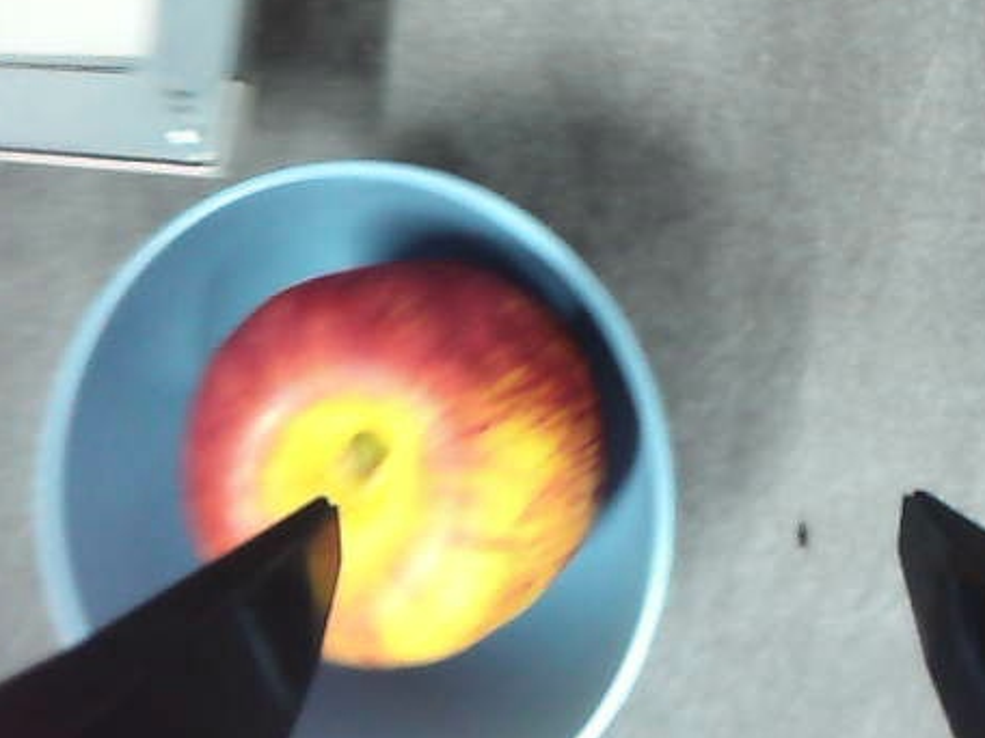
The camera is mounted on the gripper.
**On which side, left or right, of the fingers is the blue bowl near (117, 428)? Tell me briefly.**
The blue bowl near (117, 428) lies to the gripper's left.

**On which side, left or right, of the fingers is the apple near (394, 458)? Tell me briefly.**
The apple near (394, 458) lies to the gripper's left.

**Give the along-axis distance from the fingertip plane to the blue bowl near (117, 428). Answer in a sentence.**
Along where the gripper points, the separation between its tips and the blue bowl near (117, 428) is 65mm.

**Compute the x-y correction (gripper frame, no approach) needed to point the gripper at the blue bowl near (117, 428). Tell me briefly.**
Go 99mm to the left and 22mm down.

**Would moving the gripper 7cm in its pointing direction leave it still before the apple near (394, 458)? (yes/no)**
No

